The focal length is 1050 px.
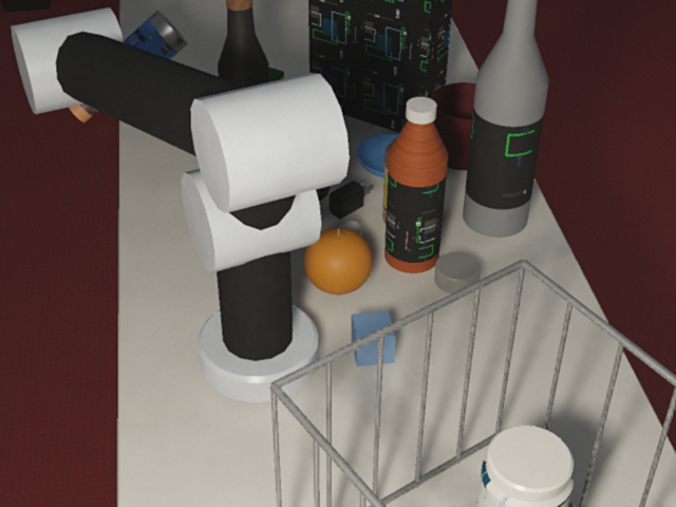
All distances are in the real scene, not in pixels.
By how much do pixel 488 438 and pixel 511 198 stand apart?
1.030 ft

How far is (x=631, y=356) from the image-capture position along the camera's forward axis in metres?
2.12

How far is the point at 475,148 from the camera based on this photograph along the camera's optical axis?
3.774ft

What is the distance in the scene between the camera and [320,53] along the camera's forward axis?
1.36m

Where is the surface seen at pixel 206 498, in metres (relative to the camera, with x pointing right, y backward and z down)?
(-0.115, -0.920, 0.214)

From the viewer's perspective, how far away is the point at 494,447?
0.78m

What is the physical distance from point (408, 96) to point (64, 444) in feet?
3.33

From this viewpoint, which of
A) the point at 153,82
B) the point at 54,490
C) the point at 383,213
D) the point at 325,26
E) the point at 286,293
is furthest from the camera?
the point at 54,490

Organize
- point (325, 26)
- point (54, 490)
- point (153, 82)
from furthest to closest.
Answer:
point (54, 490)
point (325, 26)
point (153, 82)

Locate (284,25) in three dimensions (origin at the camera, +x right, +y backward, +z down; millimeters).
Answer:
(-81, -1596, -346)

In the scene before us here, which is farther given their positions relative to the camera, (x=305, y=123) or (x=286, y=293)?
(x=286, y=293)

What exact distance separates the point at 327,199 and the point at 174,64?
1.224 ft

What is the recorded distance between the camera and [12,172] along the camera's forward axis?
260.6 centimetres

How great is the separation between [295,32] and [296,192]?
2.654 feet

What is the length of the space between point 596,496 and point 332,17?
27.13 inches

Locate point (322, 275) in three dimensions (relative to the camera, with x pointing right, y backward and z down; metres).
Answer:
(-0.016, -1.088, 0.022)

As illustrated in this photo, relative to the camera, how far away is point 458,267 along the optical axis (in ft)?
3.70

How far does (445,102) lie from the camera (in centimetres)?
131.4

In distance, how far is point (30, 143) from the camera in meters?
2.71

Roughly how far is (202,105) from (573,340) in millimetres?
489

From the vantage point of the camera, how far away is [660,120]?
2.80 m

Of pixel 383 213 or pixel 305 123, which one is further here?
pixel 383 213
